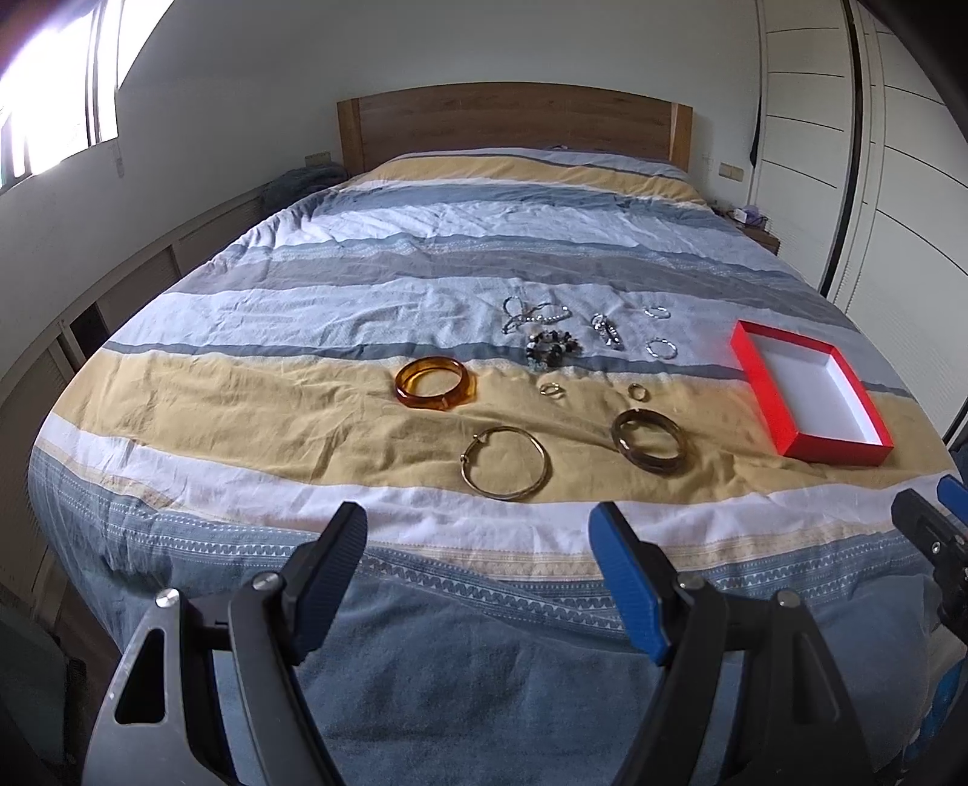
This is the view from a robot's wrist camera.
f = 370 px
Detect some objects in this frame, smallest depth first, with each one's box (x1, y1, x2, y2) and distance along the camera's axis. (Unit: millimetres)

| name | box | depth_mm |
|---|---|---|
| dark brown bangle | [610, 409, 688, 475] | 282 |
| dark brown bangle | [395, 356, 474, 411] | 359 |
| black beaded bracelet | [525, 330, 580, 371] | 407 |
| silver bracelet | [590, 313, 624, 349] | 451 |
| silver bracelet | [502, 296, 571, 334] | 474 |
| wooden nightstand | [728, 218, 780, 255] | 1367 |
| wooden headboard | [337, 82, 692, 175] | 1509 |

